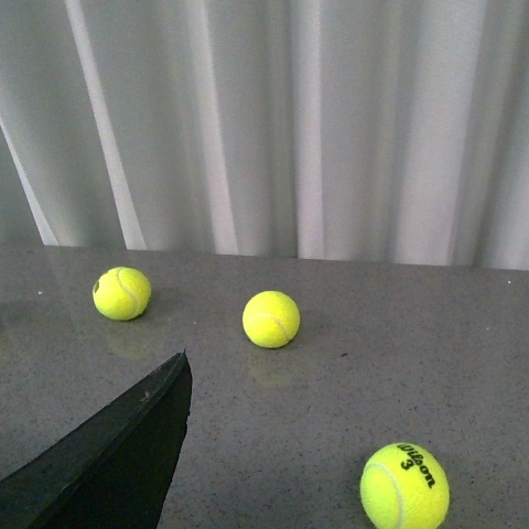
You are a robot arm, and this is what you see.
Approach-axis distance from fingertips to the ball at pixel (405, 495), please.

About 11.5 centimeters, forward only.

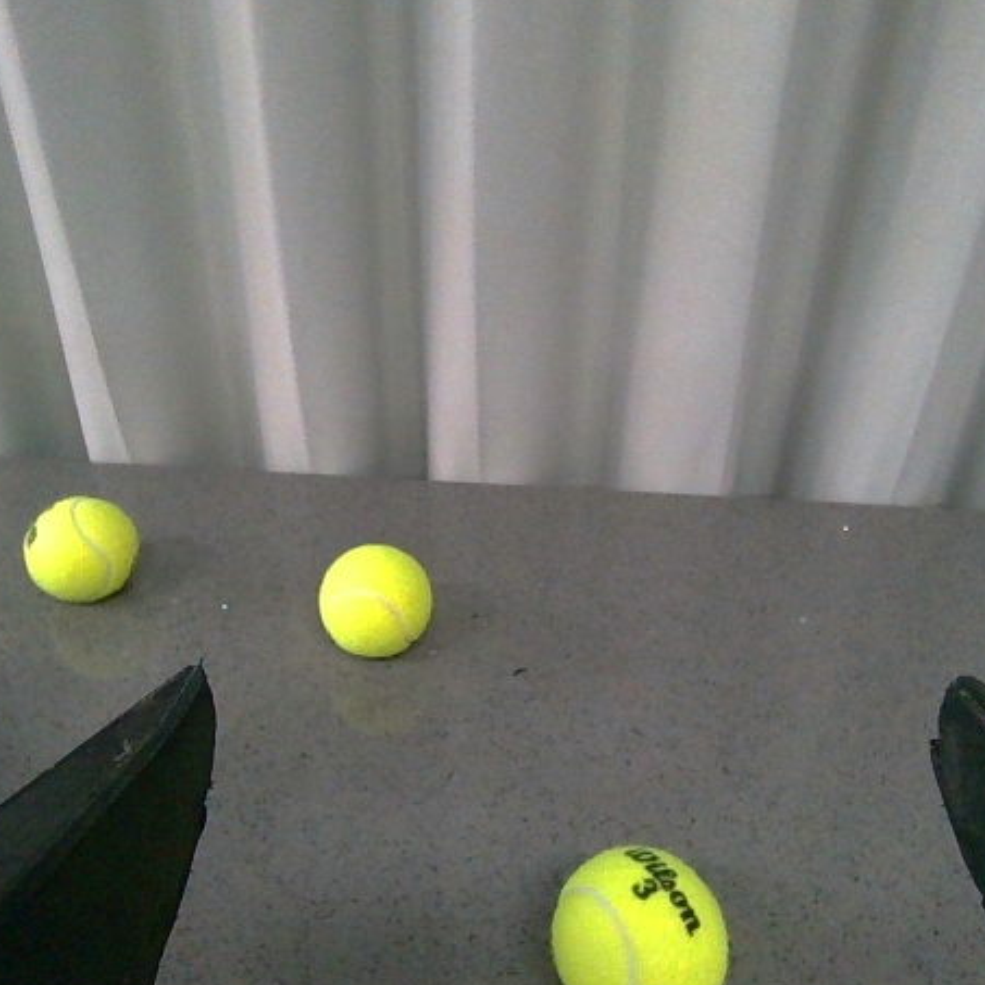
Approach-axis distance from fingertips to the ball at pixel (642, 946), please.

About 11.5 centimeters, forward only.

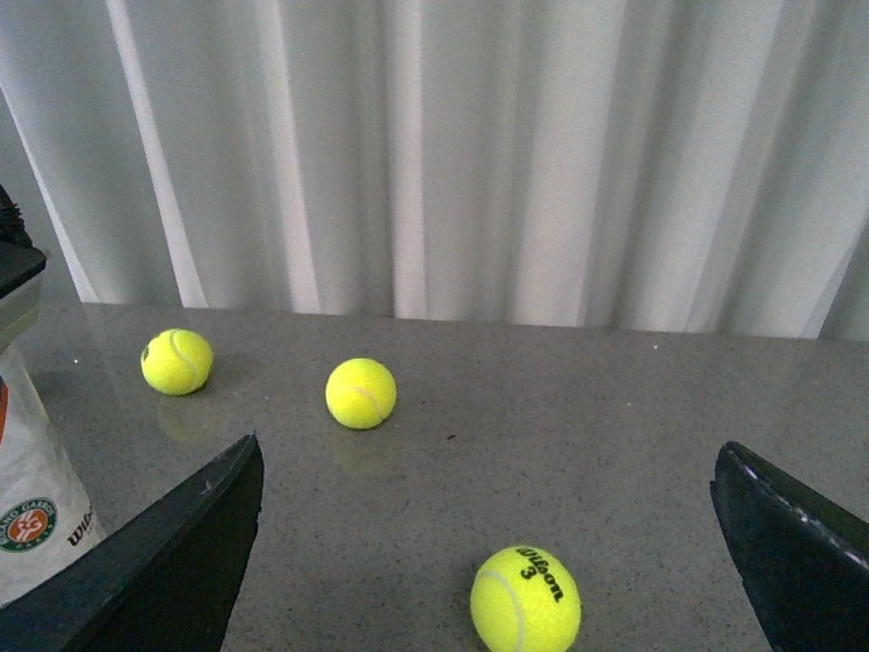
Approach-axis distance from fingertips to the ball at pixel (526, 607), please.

About 11.6 centimeters, forward only.

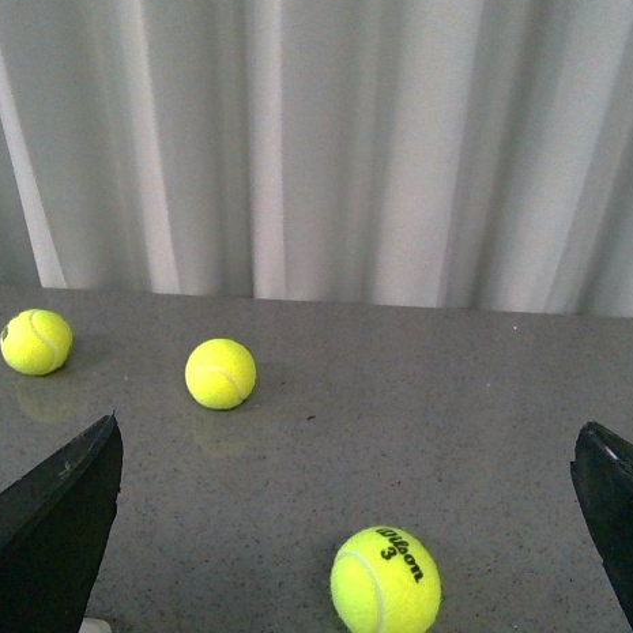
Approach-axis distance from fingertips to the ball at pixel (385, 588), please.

About 11.6 centimeters, forward only.

